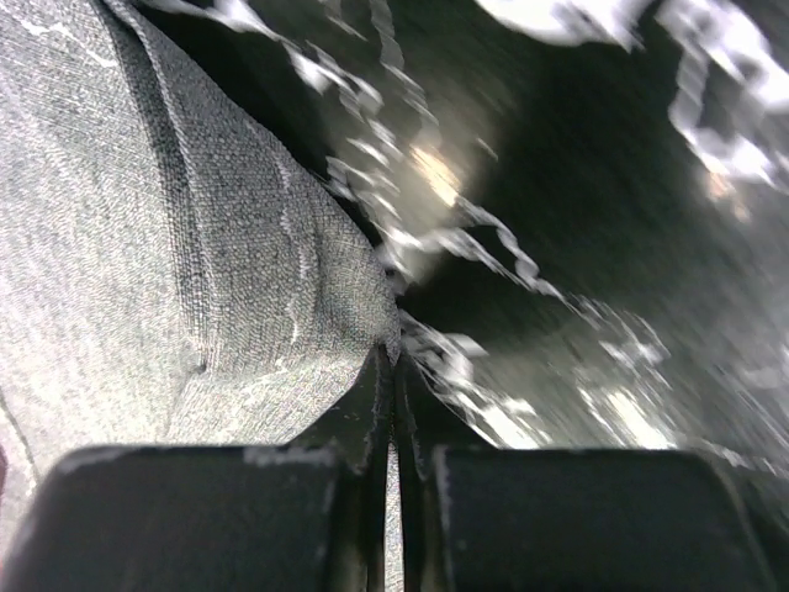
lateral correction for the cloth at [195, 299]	Left by 5.3 cm.
